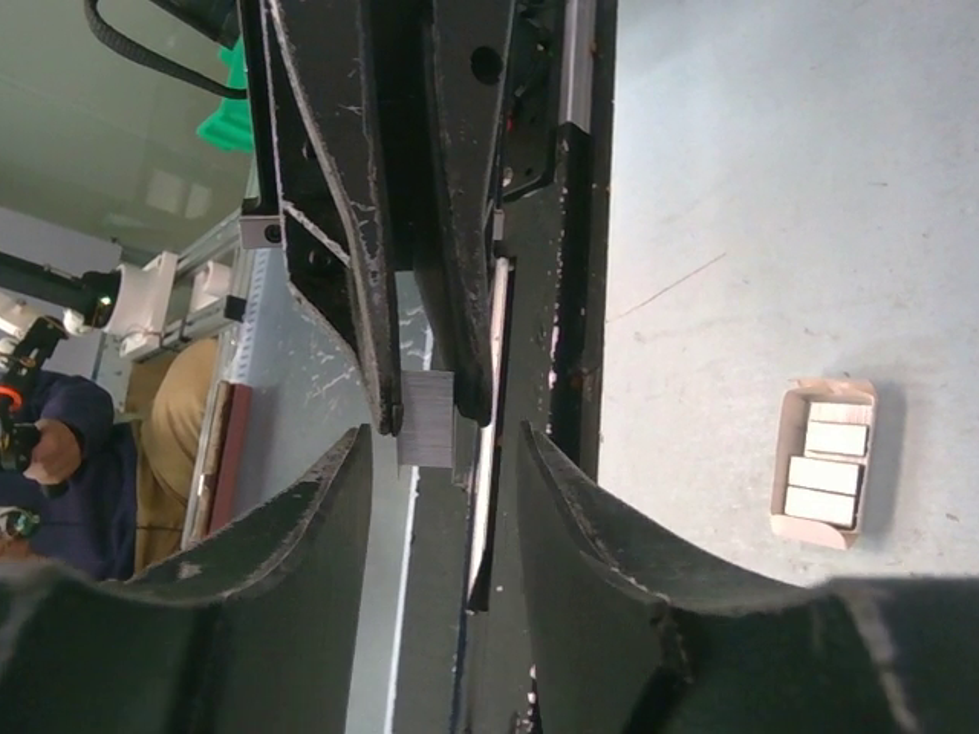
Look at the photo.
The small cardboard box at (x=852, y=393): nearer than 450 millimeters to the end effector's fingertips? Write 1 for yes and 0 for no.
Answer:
1
